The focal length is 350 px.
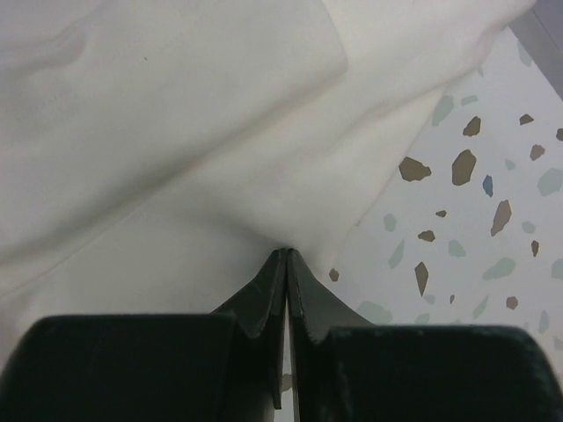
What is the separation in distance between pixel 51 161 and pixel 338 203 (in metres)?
0.110

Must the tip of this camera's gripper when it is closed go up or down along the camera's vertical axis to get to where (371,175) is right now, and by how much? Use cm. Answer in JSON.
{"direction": "up", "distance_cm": 3.7}

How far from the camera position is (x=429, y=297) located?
185 millimetres

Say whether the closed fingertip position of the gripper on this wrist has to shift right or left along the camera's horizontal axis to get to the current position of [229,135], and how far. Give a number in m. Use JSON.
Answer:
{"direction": "left", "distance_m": 0.021}

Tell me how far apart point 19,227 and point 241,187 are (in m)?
0.076

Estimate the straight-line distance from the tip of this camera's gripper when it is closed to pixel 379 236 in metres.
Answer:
0.050

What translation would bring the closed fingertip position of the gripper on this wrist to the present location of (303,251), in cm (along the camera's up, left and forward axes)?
(0.3, -0.8, 0.4)

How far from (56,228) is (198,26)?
8.6cm

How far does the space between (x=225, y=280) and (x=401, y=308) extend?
0.094 meters

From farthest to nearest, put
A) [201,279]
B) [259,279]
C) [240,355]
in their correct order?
[201,279] → [259,279] → [240,355]

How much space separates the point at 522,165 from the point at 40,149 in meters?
0.226

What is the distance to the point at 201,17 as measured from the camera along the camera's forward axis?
120 mm

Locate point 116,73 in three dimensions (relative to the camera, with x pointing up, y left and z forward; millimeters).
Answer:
(48, 58, 116)

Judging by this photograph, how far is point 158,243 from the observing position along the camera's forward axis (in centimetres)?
13.4

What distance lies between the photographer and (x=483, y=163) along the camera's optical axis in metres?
0.181

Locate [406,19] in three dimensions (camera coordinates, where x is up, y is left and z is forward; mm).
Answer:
(83, -50, 145)

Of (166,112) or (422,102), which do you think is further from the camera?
(422,102)

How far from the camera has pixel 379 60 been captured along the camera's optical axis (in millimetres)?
145

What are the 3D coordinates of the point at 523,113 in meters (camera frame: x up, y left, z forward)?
(0.055, -0.127, 0.184)

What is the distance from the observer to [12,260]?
117mm

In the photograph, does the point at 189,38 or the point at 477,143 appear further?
the point at 477,143

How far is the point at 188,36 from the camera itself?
12.0 cm

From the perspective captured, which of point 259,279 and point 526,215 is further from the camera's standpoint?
point 526,215

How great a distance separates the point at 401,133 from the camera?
6.32 inches

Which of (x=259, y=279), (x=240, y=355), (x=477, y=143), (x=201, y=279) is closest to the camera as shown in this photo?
(x=240, y=355)

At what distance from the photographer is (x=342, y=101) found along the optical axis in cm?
14.4

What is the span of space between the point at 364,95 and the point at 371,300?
9.8 cm
